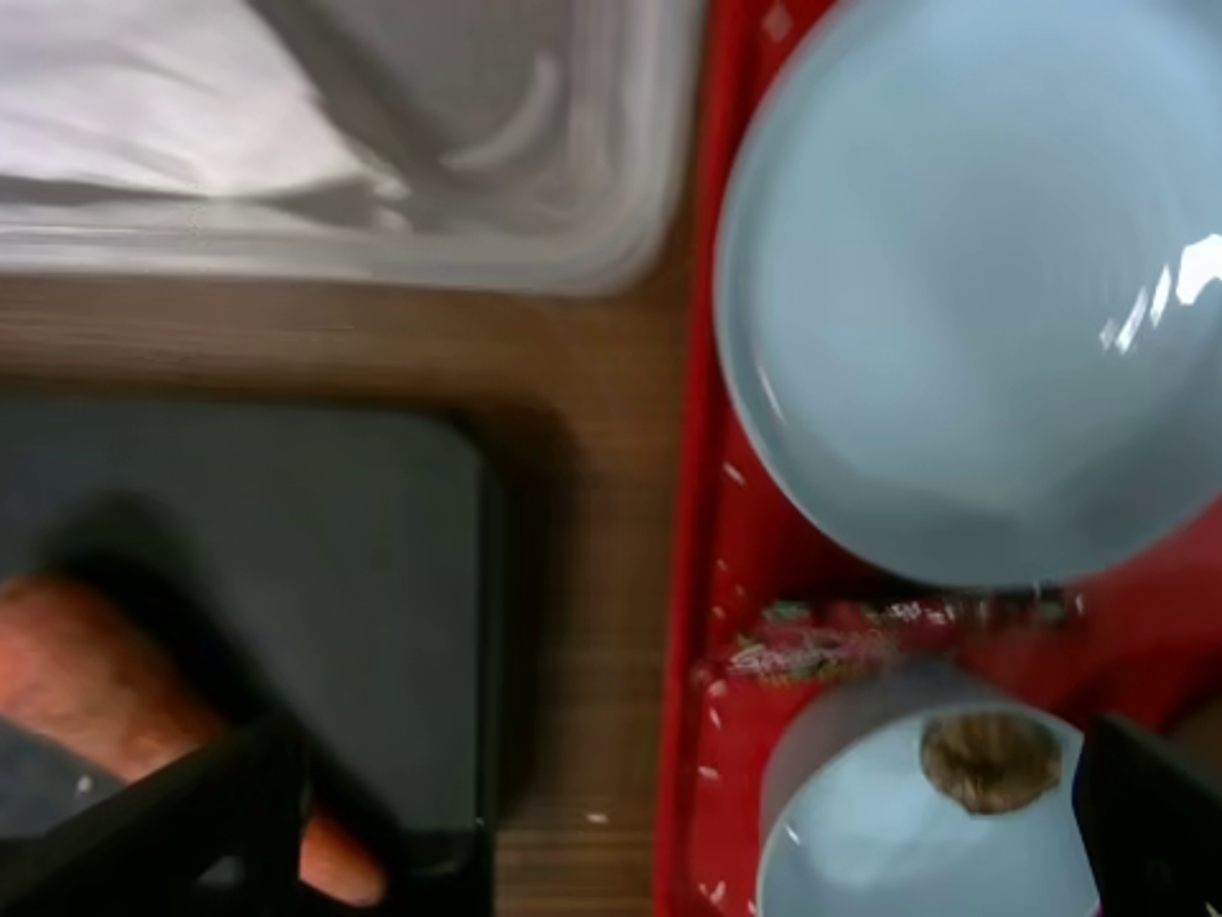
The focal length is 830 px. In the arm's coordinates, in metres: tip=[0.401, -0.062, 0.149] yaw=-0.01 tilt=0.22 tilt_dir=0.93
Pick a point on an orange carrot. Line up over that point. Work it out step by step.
Orange carrot: at (49, 661)
Spot straight below the gripper: (626, 427)
Offset right in the image: about -0.150 m
Offset up in the image: about -0.049 m
Image right, in the arm's axes = (cos(yaw), sin(yaw)) = (cos(-0.01), sin(-0.01)) = (1.000, -0.010)
Image up, in the arm's axes = (-sin(yaw), cos(yaw)) = (0.010, 1.000)
Move = offset right * image right + offset up * image up = -0.150 * (1.000, -0.010) + (-0.049) * (0.010, 1.000) = (-0.150, -0.048) m
Target = tip + move = (0.401, -0.062) + (-0.150, -0.048) = (0.251, -0.110) m
Length of the move = sqrt((-0.150)^2 + (-0.048)^2) = 0.157 m
Lined up before the move (within 0.02 m)? 0.157 >= 0.02, so no
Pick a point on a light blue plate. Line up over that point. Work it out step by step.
Light blue plate: at (1034, 230)
Spot straight below the gripper: (626, 427)
Offset right in the image: about 0.120 m
Offset up in the image: about 0.058 m
Image right, in the arm's axes = (cos(yaw), sin(yaw)) = (cos(-0.01), sin(-0.01)) = (1.000, -0.010)
Image up, in the arm's axes = (-sin(yaw), cos(yaw)) = (0.010, 1.000)
Move = offset right * image right + offset up * image up = 0.120 * (1.000, -0.010) + 0.058 * (0.010, 1.000) = (0.121, 0.057) m
Target = tip + move = (0.401, -0.062) + (0.121, 0.057) = (0.522, -0.005) m
Length of the move = sqrt(0.121^2 + 0.057^2) = 0.134 m
Lined up before the move (within 0.02 m)? 0.134 >= 0.02, so no
